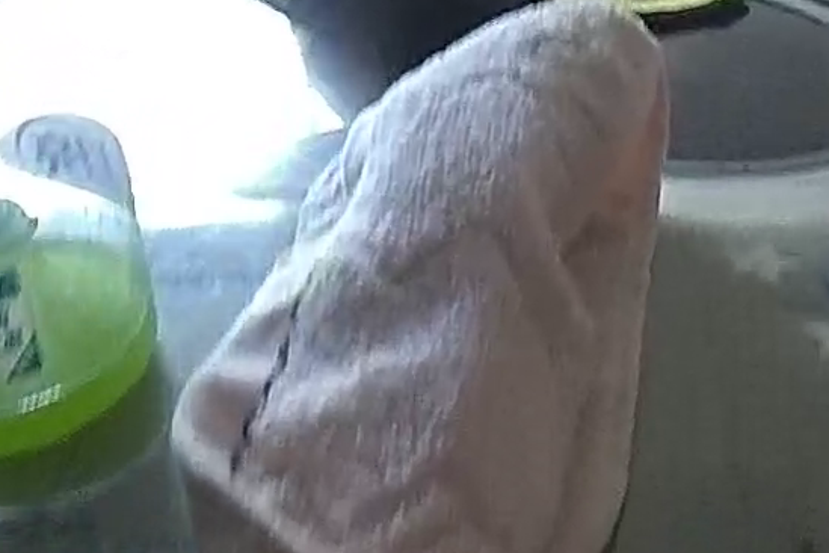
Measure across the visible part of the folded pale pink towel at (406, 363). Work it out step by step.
True size ≈ 10.0 cm
Opposite edges: (223, 337), (635, 396)
Apparent size = √((635 − 223)² + (396 − 337)²) = 416 px
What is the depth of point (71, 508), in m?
0.261
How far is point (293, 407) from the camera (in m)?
0.225
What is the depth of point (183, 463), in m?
0.206
